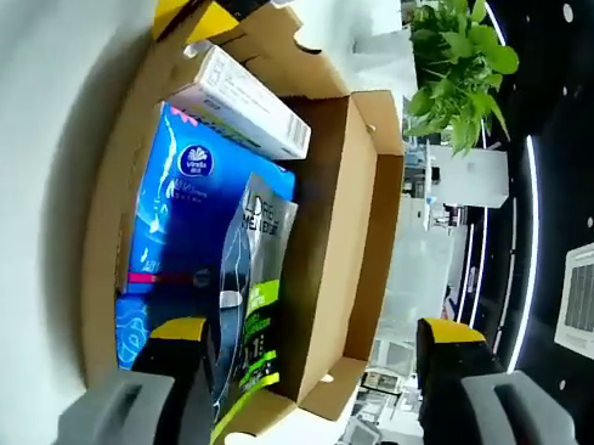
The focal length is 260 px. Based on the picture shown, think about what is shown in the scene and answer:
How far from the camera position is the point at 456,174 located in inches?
166.66

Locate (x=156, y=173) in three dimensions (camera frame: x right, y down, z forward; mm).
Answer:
(-69, -23, 110)

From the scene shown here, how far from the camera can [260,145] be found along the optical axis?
0.188 m

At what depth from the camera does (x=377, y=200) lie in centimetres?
34.5

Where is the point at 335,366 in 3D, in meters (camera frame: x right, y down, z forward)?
(0.048, 0.185, 0.290)

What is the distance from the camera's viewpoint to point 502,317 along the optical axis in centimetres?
315.5

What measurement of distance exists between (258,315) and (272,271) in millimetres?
35

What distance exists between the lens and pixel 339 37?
0.379m

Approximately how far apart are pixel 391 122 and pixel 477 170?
513.1 cm

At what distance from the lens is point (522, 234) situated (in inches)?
118.84

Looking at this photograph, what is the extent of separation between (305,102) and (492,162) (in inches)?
210.40

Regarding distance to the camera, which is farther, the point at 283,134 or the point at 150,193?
the point at 283,134

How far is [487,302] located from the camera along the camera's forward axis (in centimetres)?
383.0

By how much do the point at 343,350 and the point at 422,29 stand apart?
55.4 centimetres

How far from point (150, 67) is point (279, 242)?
0.499 feet

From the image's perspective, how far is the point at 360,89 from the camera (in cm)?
48.2

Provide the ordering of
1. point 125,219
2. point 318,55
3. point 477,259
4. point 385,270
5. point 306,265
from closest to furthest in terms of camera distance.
1. point 125,219
2. point 318,55
3. point 306,265
4. point 385,270
5. point 477,259

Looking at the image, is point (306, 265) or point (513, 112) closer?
point (306, 265)

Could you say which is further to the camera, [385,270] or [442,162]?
[442,162]

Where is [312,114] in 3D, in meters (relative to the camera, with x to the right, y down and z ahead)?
(0.015, -0.101, 0.227)

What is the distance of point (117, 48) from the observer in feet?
0.363

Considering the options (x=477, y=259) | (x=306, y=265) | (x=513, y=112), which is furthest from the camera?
(x=477, y=259)

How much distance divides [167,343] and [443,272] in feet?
3.455
